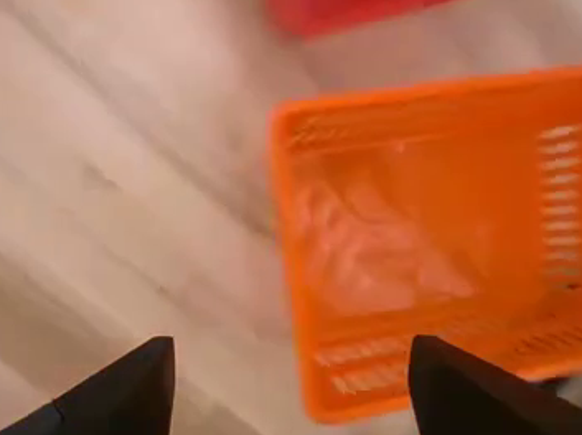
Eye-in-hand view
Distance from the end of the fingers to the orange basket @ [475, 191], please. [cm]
18.7
